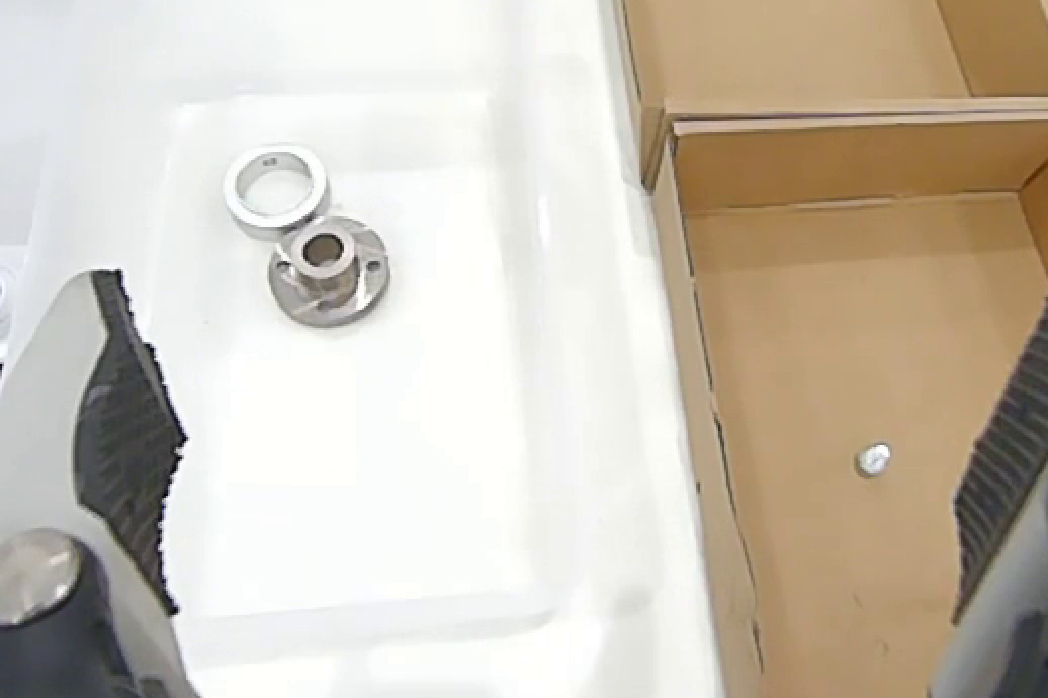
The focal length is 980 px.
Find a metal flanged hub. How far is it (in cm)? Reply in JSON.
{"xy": [332, 270], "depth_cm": 44.4}
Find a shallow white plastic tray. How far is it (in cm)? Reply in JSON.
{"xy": [369, 478], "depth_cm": 42.4}
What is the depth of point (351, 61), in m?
0.53
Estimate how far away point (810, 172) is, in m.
0.49
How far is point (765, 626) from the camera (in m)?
0.41
